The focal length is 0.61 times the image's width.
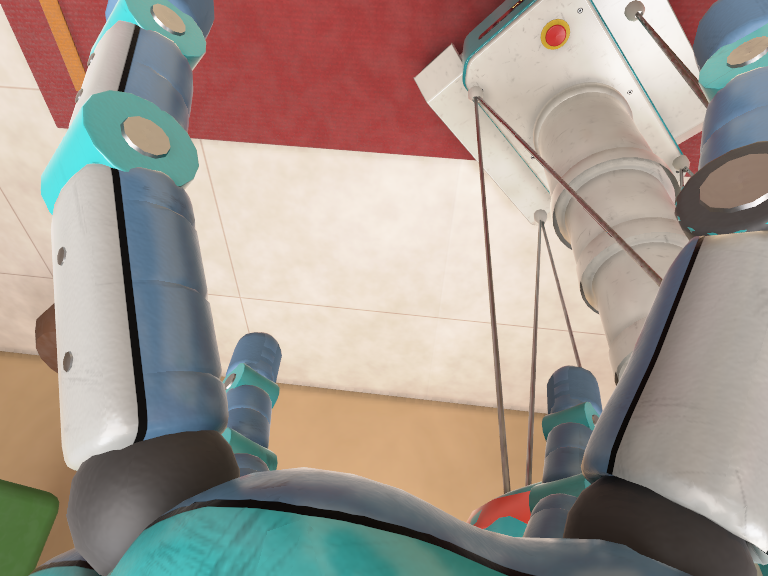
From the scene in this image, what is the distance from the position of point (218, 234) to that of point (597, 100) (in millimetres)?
1139

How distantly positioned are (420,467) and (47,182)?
6.039ft

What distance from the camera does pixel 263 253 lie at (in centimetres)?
154.6

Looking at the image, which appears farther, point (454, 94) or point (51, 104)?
point (51, 104)

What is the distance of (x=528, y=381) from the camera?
182.3 centimetres

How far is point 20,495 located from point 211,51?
126.6 centimetres

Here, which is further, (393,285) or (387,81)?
(393,285)

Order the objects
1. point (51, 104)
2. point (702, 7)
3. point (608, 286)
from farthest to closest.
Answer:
point (51, 104) > point (702, 7) > point (608, 286)

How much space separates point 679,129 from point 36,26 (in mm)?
1469

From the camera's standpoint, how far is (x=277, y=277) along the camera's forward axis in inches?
63.42

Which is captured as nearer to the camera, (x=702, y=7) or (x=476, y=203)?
(x=702, y=7)

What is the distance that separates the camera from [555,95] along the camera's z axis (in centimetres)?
87.5

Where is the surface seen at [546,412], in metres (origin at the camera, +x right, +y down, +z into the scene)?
(0.658, 0.504, 1.942)

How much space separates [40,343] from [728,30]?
188.9 centimetres

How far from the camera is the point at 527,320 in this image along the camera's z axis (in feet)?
5.271

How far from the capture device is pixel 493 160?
109.6 cm

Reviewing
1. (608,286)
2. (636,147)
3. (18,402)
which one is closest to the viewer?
(608,286)

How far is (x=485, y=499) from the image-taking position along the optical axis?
168.4cm

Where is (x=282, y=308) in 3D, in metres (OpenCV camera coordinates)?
(-0.362, 0.073, 1.712)

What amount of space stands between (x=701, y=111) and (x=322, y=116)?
0.830 metres

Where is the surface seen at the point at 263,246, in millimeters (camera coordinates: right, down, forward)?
(-383, -132, 1526)

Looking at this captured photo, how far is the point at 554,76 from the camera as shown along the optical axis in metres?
0.859

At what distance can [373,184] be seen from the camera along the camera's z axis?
4.349ft
